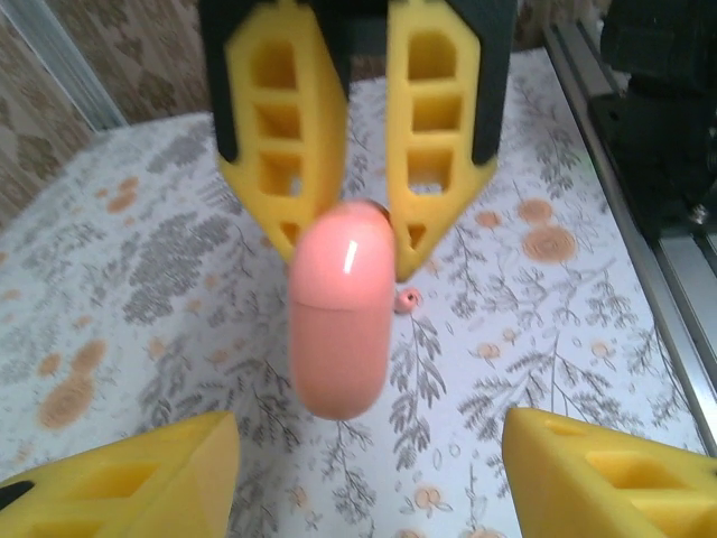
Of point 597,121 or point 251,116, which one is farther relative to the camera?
point 597,121

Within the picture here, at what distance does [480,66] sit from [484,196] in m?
0.310

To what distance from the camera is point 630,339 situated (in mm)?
271

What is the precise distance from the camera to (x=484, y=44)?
9.1 centimetres

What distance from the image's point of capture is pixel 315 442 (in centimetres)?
27.5

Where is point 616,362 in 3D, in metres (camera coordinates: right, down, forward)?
(0.155, 0.056, 0.263)

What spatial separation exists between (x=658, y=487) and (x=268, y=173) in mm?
99

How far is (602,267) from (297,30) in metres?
0.290

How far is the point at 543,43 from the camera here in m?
0.573

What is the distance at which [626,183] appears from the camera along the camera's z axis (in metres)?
0.347

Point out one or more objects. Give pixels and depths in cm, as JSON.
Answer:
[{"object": "earbud", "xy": [408, 299], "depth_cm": 32.4}]

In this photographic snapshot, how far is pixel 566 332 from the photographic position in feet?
0.932

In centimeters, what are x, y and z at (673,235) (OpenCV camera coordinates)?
(22.6, -2.4, 31.3)

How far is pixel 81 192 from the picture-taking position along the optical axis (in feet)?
1.944

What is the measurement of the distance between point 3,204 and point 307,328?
73.0cm

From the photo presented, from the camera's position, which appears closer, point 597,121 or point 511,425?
point 511,425

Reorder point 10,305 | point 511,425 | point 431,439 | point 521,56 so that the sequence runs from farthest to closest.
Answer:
point 521,56, point 10,305, point 431,439, point 511,425

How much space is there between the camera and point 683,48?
0.272 metres
